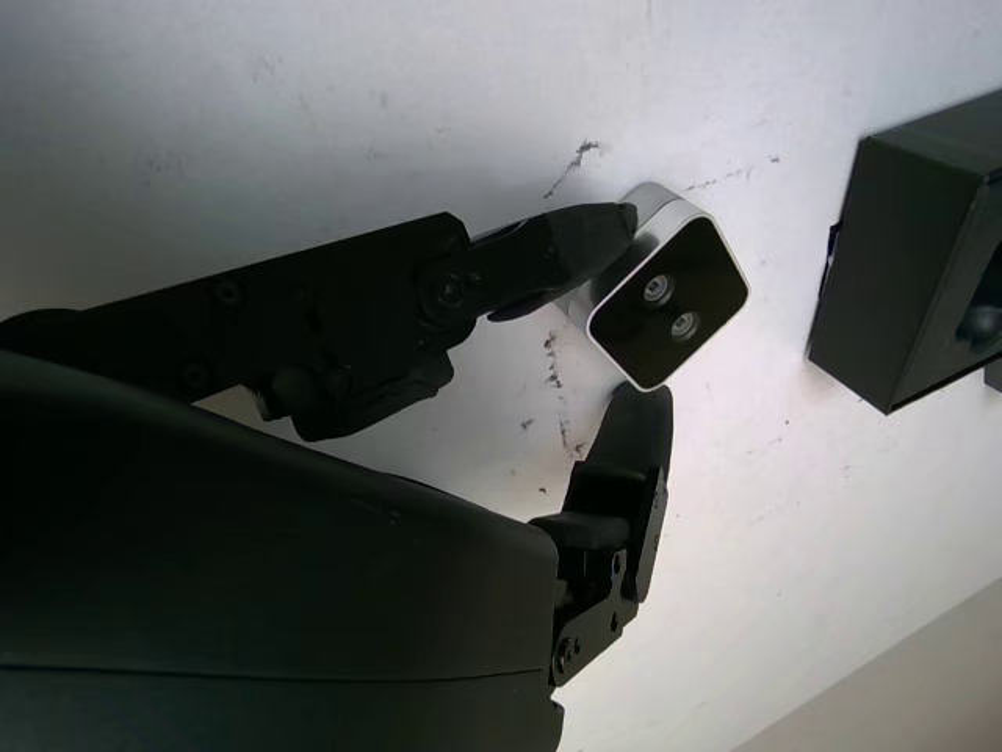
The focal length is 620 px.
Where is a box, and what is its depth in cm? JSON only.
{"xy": [916, 267], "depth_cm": 18.4}
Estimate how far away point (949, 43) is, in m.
0.179
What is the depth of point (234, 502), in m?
0.055
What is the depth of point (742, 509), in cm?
29.7
